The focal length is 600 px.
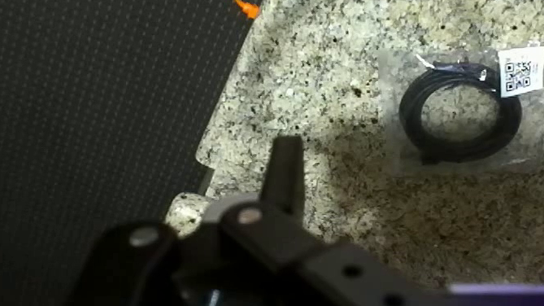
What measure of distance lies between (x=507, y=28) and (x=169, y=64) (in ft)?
3.976

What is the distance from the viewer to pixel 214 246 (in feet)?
0.386

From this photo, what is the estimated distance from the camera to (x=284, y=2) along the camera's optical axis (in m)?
0.620

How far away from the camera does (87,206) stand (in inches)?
79.26

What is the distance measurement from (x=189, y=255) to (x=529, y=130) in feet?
2.030

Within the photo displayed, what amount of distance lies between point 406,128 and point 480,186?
5.23 inches

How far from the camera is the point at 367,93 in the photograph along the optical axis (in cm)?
66.1

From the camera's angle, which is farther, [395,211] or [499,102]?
[395,211]

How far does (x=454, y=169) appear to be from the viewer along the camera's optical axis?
2.282 feet

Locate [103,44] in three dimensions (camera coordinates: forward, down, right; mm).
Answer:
(1680, -298, -451)

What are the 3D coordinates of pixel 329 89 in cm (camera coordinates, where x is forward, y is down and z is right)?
(66.7, -7.1, 6.5)

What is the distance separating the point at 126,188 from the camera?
76.61 inches

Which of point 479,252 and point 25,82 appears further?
point 25,82

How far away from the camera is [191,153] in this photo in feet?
6.001

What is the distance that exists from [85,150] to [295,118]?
1.325 metres

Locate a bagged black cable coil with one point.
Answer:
(412, 116)

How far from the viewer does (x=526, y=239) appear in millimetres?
743

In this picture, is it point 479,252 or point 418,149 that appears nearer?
point 418,149
